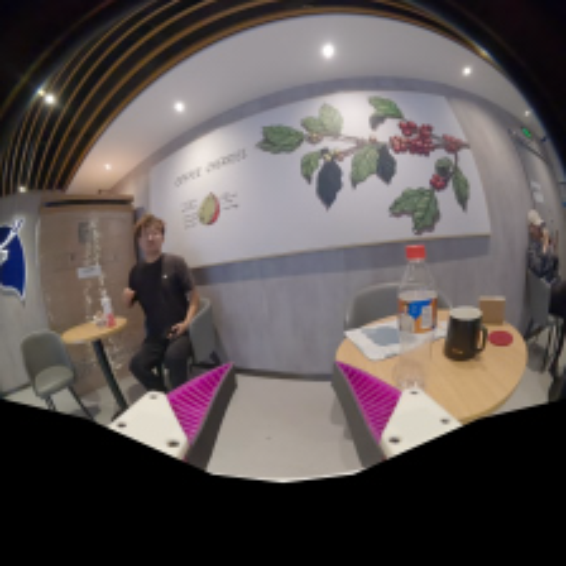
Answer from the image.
Q: Say whether the dark mug is located less than 0.2 m from the camera that shot this. True or false?
A: false
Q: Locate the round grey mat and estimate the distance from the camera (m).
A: I can't find the round grey mat in this picture.
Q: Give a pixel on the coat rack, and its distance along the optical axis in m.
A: I can't tell, because I don't see any coat rack.
Q: At what distance from the camera does the surface at 261,301 appear?
A: It's about 1.71 m away.
Q: Tell me the distance between the surface at 461,269 and the surface at 120,355.
A: The distance is about 3.01 m.
